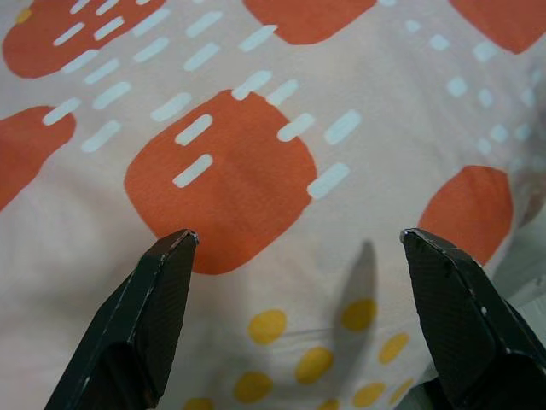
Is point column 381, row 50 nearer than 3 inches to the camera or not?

No.

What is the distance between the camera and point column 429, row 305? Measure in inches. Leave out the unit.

3.5

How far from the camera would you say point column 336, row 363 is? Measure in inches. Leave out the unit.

5.3

